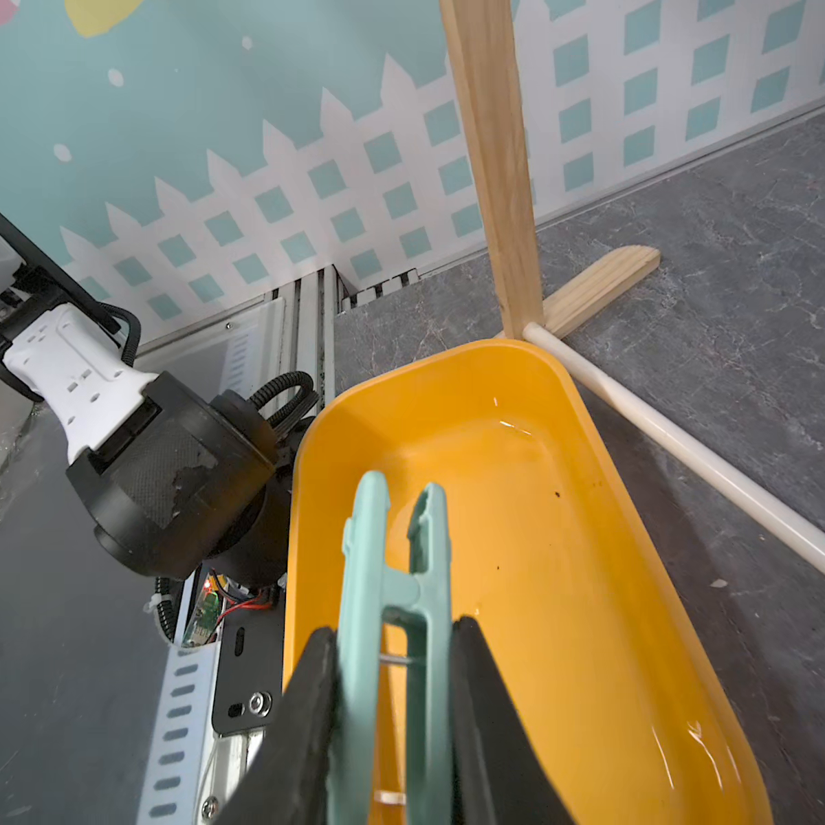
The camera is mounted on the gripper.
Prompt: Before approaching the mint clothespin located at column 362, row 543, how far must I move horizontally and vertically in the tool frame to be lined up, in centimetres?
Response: Left: 0.5 cm, then up: 2.3 cm

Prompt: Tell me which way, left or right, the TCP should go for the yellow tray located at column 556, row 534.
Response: Right

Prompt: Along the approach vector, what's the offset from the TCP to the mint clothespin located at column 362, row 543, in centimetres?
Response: ~0.8 cm

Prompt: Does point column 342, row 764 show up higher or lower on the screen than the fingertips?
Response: Lower

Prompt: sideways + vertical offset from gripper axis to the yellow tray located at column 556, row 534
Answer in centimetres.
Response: Right: 9.5 cm, then down: 9.1 cm

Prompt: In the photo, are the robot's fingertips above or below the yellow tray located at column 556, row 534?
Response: Below

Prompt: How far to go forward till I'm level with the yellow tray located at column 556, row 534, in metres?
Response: ~0.139 m

